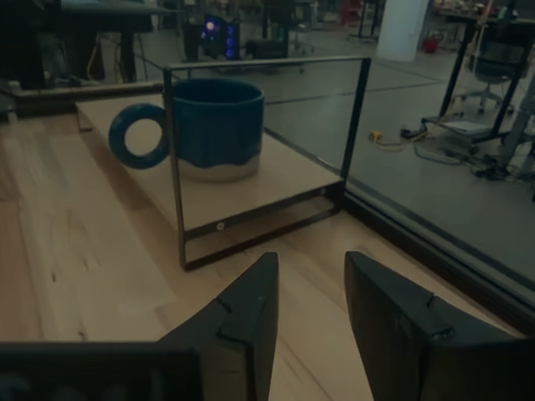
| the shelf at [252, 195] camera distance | 37.4 centimeters |
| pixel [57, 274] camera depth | 32.2 centimeters |
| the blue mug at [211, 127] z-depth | 36.0 centimeters |
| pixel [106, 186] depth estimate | 45.4 centimeters |
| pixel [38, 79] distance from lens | 80.5 centimeters |
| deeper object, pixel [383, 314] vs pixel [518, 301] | pixel [518, 301] |
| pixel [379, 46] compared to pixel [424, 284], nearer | pixel [424, 284] |
